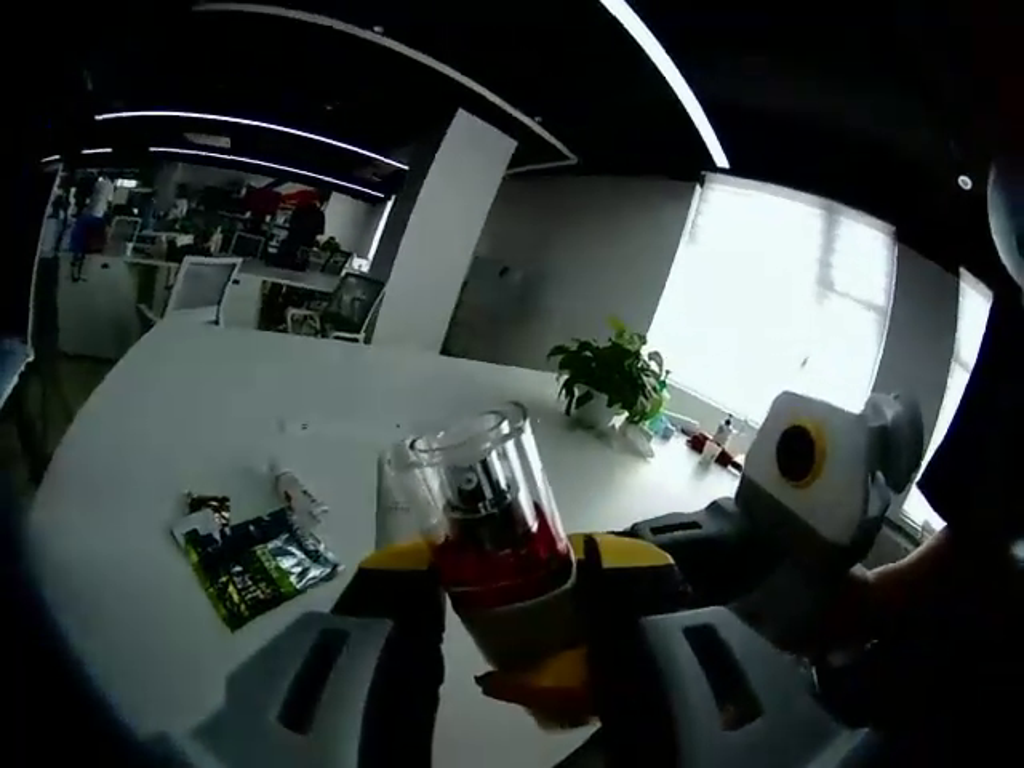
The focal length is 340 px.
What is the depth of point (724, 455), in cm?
118.6
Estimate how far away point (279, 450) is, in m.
0.415
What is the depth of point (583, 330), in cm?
293.7
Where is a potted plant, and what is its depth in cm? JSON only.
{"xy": [613, 372], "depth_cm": 98.0}
